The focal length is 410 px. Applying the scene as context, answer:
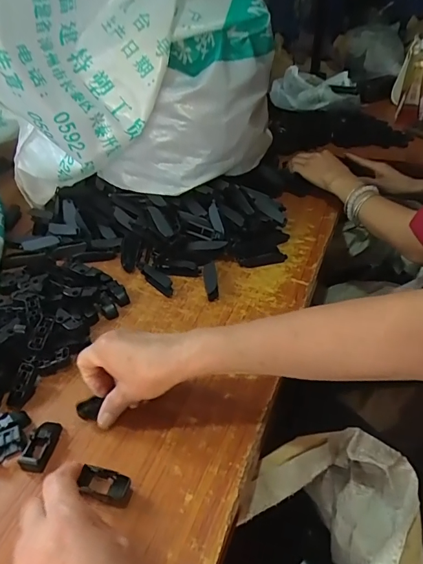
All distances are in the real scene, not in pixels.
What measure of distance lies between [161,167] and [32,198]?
0.255m

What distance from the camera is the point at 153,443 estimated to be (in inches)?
16.23

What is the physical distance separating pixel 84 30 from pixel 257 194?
34.6cm

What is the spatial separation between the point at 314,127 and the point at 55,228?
72.0 centimetres

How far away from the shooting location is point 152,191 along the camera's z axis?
2.277 ft

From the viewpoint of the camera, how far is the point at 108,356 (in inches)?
15.60

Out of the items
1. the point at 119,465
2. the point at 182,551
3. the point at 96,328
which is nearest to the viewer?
the point at 182,551

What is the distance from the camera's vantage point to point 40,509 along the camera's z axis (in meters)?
0.297

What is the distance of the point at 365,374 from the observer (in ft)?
1.184

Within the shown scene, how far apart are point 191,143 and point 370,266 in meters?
0.486

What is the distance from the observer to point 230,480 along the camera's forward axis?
380mm

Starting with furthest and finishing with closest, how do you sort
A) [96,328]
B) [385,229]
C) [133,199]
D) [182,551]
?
1. [133,199]
2. [385,229]
3. [96,328]
4. [182,551]

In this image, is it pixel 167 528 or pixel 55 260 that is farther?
pixel 55 260

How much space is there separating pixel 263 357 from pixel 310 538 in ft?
1.004

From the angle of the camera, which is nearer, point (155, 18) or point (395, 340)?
point (395, 340)

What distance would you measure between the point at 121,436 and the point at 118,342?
0.102m

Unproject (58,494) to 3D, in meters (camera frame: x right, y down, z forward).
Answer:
(-0.109, 0.152, 0.293)

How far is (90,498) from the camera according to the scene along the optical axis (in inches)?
14.39

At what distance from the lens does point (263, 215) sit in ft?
2.164

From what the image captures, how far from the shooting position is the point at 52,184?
28.39 inches

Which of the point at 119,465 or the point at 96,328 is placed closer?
the point at 119,465

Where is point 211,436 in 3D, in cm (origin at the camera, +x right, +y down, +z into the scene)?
(0.0, 15.5, 41.3)

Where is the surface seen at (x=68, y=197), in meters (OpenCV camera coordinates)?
(-0.254, -0.150, 0.728)
